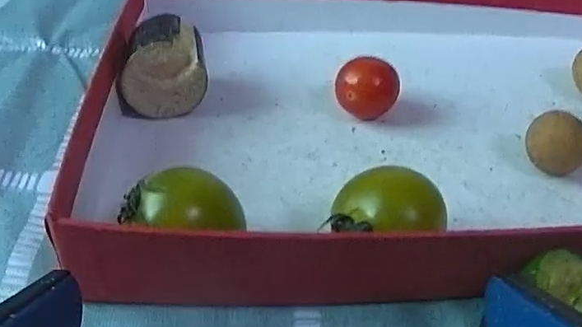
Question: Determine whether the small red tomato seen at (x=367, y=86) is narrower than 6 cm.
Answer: yes

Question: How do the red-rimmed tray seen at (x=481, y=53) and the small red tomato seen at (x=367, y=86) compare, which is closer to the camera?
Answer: Weighing the red-rimmed tray seen at (x=481, y=53) against the small red tomato seen at (x=367, y=86) for camera distance, the nearer is the small red tomato.

